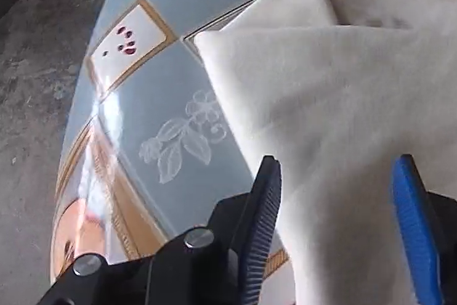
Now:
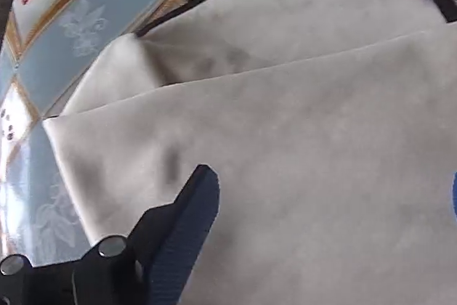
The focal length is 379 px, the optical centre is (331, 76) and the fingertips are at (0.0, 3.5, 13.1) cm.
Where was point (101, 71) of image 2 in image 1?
[273, 3]
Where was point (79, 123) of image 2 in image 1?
[251, 38]
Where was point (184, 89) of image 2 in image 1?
[362, 30]
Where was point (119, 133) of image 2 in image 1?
[296, 53]
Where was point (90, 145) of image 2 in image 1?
[262, 58]
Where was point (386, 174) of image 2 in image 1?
out of view
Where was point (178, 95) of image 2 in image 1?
[357, 33]
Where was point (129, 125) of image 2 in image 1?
[306, 48]
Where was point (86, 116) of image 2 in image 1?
[260, 32]
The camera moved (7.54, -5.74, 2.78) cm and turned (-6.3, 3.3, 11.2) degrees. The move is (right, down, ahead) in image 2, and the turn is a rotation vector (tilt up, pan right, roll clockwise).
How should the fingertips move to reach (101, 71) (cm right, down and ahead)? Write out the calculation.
Same point in image 1: (273, 3)
Lens distortion: too large to triangulate
Depth by eye ≈ 19.3 cm
Right of the camera ≈ -13.5 cm
Down from the camera ≈ -0.3 cm
Offset = (right, down, depth) - fingertips = (-13.5, -0.3, 19.3) - (0.0, 3.5, 13.1) = (-13.5, -3.8, 6.2) cm
Would closing now pinch that exact spot? no
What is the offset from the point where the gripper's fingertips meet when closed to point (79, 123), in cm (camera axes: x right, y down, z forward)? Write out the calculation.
Same point in image 1: (251, 38)
Lens distortion: too large to triangulate
Depth by eye ≈ 17.3 cm
Right of the camera ≈ -13.8 cm
Down from the camera ≈ 2.6 cm
Offset = (right, down, depth) - fingertips = (-13.8, 2.6, 17.3) - (0.0, 3.5, 13.1) = (-13.8, -0.9, 4.2) cm
Would closing now pinch that exact spot? no
